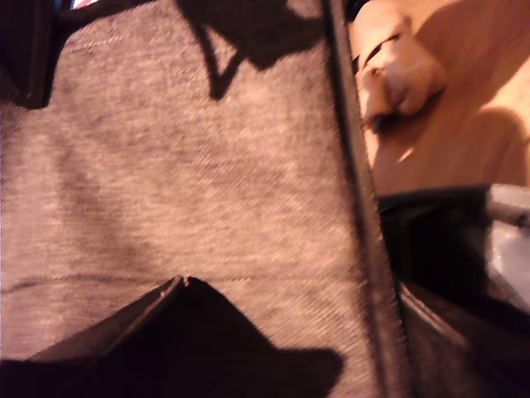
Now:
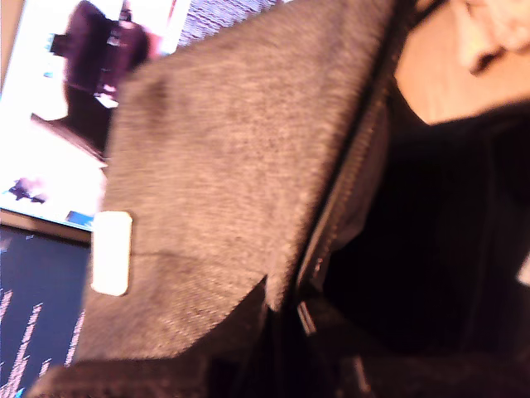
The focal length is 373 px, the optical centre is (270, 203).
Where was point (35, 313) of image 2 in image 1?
out of view
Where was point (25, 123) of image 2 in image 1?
out of view
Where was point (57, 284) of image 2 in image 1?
out of view
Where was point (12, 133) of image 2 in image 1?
out of view
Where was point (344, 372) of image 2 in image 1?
on the gripper
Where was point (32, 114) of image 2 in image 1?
out of view
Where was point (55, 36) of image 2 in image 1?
out of view
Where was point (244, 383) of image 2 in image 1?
on the gripper
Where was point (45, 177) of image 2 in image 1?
out of view
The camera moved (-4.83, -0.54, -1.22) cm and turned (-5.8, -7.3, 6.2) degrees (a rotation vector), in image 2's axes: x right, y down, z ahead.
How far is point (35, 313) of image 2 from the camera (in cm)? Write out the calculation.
Match in image 1: out of view, so can't triangulate
Depth ≈ 46.7 cm
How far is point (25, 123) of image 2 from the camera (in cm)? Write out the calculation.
Match in image 1: out of view, so can't triangulate
Depth ≈ 46.5 cm
